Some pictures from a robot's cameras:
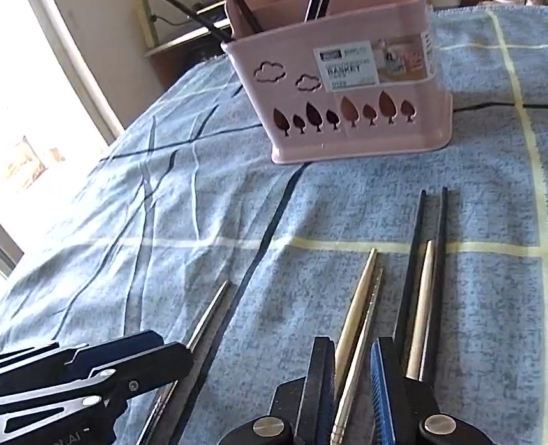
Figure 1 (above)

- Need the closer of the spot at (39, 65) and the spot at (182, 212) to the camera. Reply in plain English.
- Going with the spot at (182, 212).
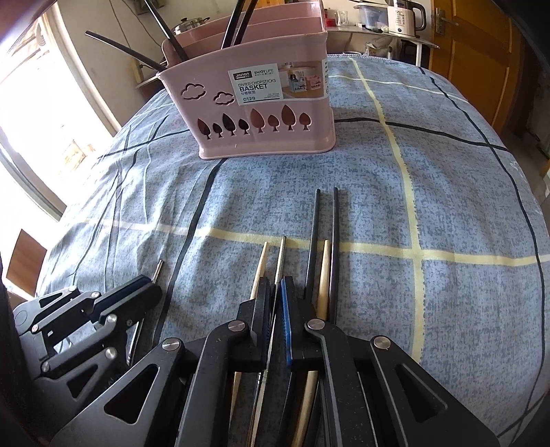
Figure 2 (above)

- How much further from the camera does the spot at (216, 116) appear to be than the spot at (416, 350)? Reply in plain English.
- Just about 8.2 cm.
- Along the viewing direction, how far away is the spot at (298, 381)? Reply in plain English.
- 9.5 cm or so.
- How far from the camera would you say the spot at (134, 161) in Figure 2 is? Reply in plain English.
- Somewhere near 25.6 cm.
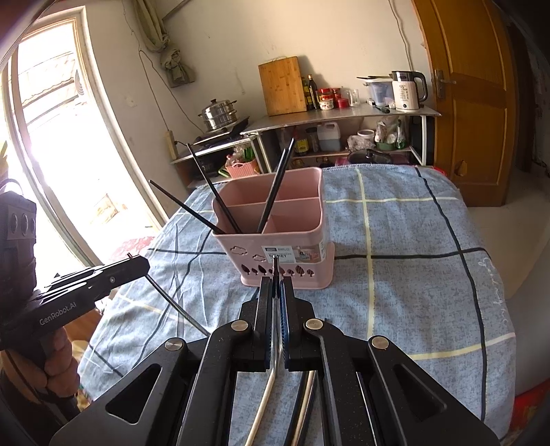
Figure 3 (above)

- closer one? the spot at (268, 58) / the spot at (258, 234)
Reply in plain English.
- That's the spot at (258, 234).
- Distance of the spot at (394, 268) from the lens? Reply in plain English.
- It's roughly 27.0 cm from the lens.
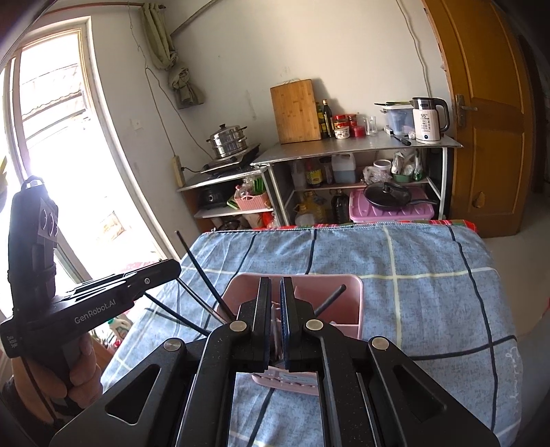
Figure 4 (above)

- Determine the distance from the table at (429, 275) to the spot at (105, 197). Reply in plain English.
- Roughly 379.3 cm.
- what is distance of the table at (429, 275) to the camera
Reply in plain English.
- Around 29.8 cm.
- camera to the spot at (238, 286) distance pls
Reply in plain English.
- 24.4 cm.
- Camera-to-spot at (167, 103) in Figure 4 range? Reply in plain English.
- The depth is 125.4 cm.
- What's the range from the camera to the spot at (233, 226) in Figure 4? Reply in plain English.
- Approximately 165.7 cm.
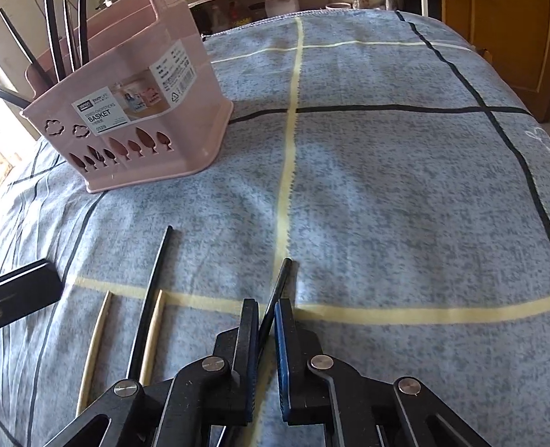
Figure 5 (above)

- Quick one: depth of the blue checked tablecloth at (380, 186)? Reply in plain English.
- 14.9 cm or so.
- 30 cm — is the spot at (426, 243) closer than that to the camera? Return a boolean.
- True
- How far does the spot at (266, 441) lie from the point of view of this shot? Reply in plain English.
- 9.2 cm or so.
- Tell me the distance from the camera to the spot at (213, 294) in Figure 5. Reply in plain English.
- About 13.8 cm.
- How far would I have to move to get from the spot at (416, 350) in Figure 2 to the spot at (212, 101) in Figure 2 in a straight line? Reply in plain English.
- About 23.6 cm.
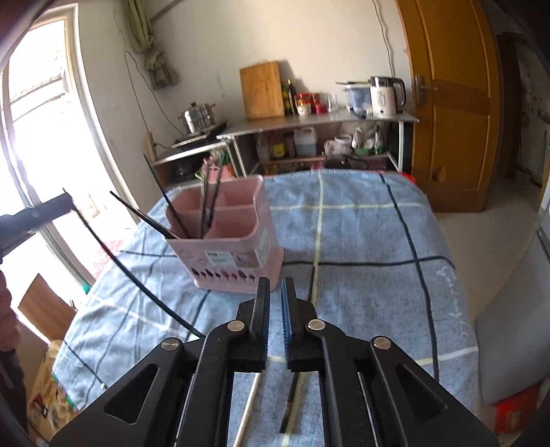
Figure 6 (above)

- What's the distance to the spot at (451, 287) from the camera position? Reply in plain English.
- It's about 21.4 cm away.
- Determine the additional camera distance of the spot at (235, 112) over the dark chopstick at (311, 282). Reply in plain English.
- About 120.8 cm.
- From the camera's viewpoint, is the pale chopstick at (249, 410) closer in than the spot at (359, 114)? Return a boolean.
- True
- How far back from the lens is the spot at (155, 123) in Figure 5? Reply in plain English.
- About 16.7 cm from the camera.
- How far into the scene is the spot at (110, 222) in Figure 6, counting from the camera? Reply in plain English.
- I'd estimate 249.5 cm.
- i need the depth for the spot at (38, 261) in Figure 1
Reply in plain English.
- The spot at (38, 261) in Figure 1 sits about 39.4 cm away.
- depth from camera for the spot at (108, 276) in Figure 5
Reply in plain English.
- The camera is 16.2 cm from the spot at (108, 276) in Figure 5.
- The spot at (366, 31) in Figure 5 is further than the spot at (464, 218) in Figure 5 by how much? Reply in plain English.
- Something like 16.9 cm.
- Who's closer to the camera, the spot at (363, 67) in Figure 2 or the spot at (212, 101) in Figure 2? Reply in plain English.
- Should be the spot at (212, 101) in Figure 2.
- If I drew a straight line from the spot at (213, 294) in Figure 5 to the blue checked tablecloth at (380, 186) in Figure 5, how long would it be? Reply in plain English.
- Close to 10.7 cm.
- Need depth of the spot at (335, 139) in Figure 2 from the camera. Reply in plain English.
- Approximately 18.3 cm.
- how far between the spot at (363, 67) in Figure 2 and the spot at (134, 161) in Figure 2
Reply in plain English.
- The distance is about 43.9 cm.
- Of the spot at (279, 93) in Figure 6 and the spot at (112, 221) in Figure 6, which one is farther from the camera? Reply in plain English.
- The spot at (112, 221) in Figure 6 is further away.
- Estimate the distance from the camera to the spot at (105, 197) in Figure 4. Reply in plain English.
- I'd estimate 256.8 cm.
